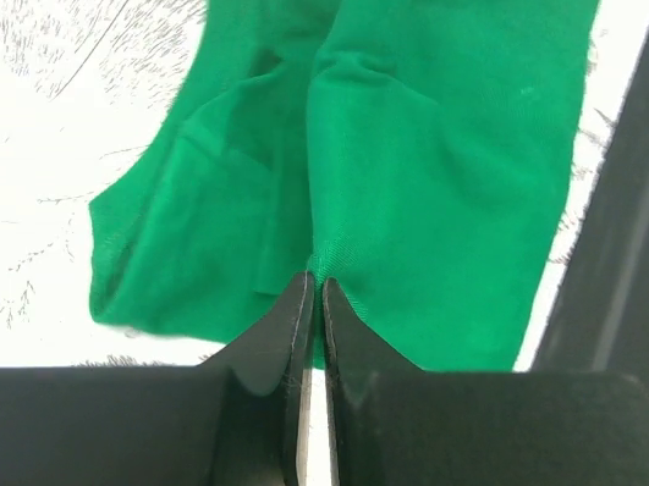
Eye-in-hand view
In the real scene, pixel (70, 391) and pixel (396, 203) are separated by 19.9cm, point to point.
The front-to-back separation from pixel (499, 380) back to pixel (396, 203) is 19.0cm.
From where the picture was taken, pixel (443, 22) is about 24.0cm away.
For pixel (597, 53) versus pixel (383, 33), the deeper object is pixel (597, 53).
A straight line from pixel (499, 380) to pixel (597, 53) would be 36.3cm long.
